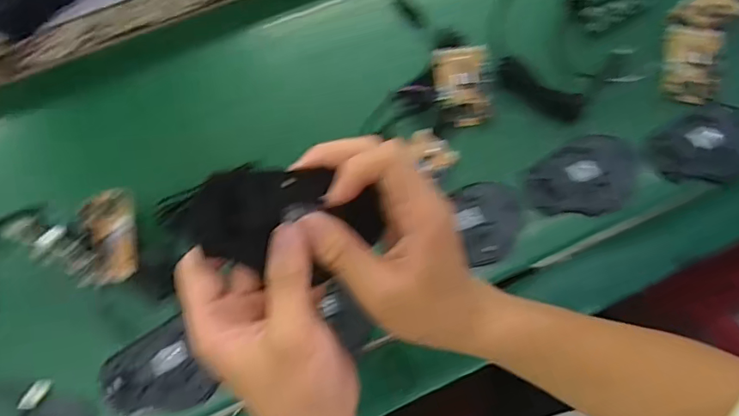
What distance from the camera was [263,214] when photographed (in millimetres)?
283

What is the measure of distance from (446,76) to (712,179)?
10.53 inches

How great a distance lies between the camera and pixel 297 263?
0.279 m

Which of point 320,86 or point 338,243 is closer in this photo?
point 338,243

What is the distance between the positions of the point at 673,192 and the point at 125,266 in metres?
0.521

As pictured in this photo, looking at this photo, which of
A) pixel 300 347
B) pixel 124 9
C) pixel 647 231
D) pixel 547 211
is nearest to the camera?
pixel 300 347

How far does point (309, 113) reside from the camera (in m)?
0.612

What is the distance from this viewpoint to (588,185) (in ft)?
1.542

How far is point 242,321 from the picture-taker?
289mm

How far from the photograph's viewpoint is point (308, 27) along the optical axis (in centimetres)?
58.1

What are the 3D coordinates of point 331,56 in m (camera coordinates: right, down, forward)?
(-0.043, -0.174, 0.586)

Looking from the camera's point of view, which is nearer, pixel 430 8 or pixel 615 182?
pixel 615 182

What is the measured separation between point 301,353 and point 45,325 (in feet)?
1.059

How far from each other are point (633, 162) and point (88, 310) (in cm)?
53.2

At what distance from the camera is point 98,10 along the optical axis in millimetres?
605

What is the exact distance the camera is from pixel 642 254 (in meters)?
0.563

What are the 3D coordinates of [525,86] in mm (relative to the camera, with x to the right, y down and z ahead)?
(160, -125, 517)

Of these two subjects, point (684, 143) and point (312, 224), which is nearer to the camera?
point (312, 224)

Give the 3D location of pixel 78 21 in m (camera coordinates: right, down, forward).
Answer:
(-0.333, -0.215, 0.600)

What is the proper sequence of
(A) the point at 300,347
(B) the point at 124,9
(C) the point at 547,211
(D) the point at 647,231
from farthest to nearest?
(B) the point at 124,9 → (D) the point at 647,231 → (C) the point at 547,211 → (A) the point at 300,347

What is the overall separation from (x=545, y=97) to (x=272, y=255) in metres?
0.355

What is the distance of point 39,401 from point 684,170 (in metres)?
0.612

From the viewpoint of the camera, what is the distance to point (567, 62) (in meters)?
0.527
